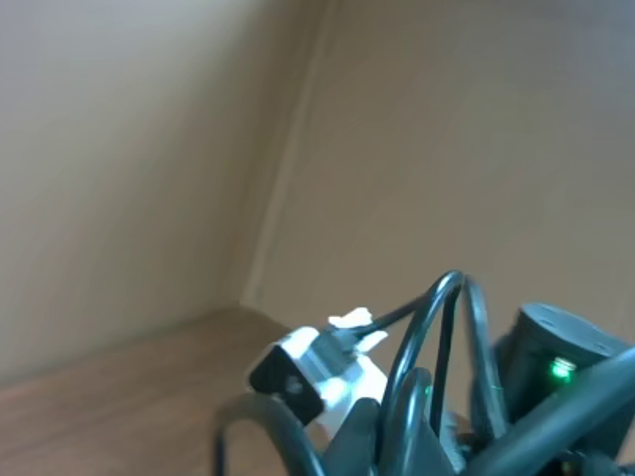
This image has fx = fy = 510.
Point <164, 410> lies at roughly 27.1 inches from the camera.
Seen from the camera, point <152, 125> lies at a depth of 28.4 inches.
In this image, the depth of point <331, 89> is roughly 36.9 inches.
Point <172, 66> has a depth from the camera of 28.2 inches.
